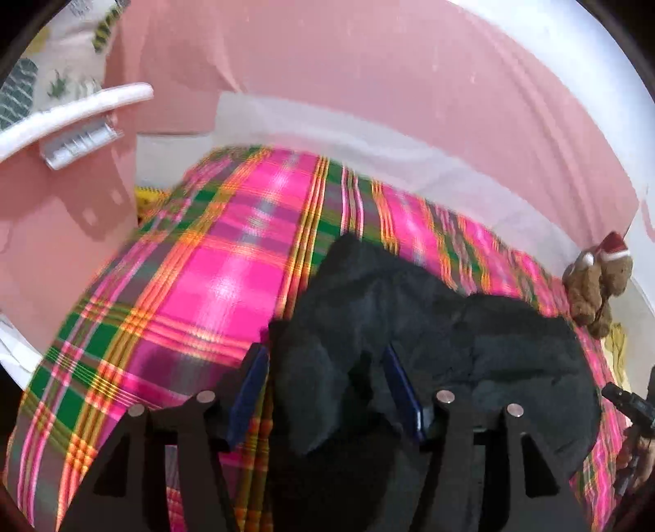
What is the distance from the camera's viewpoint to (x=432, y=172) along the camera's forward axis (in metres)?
0.586

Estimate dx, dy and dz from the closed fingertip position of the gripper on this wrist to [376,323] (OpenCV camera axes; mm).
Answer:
(33, -9, 23)

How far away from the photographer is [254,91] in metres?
0.480

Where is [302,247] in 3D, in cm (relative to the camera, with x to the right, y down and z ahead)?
(-2.8, -4.5, 32.9)

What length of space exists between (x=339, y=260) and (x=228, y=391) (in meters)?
0.132

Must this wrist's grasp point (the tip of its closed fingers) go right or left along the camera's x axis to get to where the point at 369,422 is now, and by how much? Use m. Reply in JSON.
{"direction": "right", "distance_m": 0.025}

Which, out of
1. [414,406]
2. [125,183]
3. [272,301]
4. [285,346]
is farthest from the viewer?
[125,183]

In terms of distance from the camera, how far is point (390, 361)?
99 mm

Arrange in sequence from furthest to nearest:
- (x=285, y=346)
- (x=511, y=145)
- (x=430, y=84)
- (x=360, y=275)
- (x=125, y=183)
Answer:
1. (x=511, y=145)
2. (x=430, y=84)
3. (x=125, y=183)
4. (x=360, y=275)
5. (x=285, y=346)

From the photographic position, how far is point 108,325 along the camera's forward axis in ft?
0.556

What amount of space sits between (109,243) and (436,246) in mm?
589

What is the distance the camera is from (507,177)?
54.7cm

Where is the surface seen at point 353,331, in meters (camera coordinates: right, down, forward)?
(0.018, 0.030, 0.146)

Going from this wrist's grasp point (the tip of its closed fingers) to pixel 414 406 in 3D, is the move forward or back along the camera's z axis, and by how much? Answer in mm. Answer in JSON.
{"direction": "back", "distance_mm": 61}

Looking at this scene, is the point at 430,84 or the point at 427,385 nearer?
the point at 427,385

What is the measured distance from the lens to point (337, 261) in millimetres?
187

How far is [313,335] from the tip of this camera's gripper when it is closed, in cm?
1.5

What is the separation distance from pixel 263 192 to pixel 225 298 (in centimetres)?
22.1

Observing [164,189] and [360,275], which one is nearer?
[360,275]

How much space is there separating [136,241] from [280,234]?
0.207m

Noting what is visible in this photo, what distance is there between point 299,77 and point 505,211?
702 millimetres

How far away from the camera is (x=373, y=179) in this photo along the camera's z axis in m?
0.616

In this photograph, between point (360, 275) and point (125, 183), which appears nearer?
point (360, 275)

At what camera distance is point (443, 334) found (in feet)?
0.533

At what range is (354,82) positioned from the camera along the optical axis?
18.02 inches

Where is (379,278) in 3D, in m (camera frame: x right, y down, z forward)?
(0.039, -0.002, 0.175)

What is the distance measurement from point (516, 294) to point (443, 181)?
356mm
